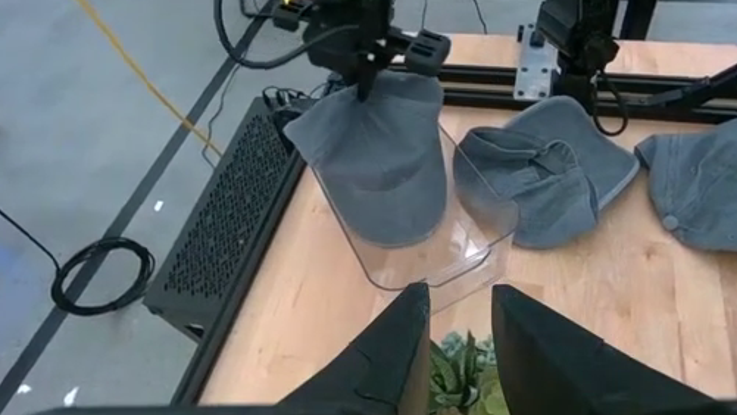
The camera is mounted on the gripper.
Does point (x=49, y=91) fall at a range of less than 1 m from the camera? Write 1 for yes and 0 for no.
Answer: 0
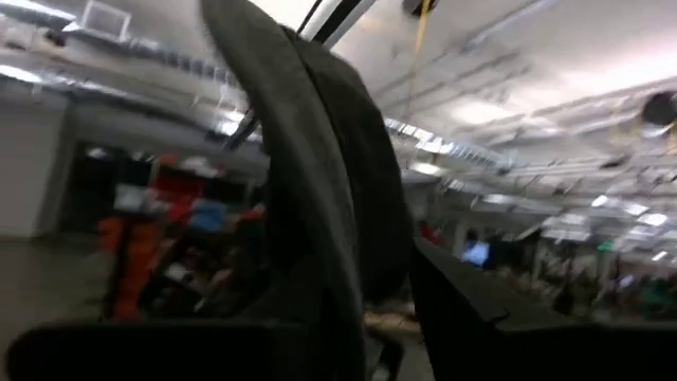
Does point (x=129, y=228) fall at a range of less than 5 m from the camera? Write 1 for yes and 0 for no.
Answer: 1
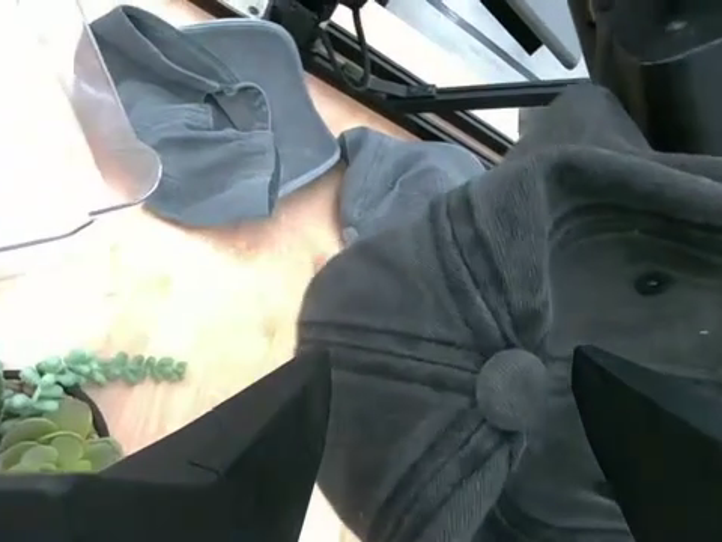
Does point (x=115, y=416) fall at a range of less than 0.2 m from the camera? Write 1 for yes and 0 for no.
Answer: 0
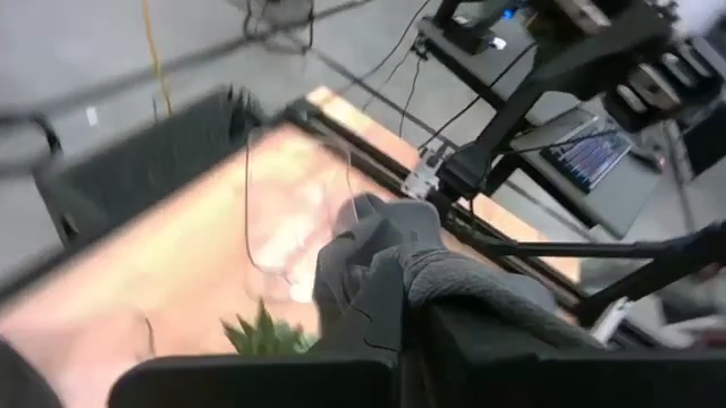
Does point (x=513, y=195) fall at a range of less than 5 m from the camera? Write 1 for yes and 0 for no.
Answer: 1
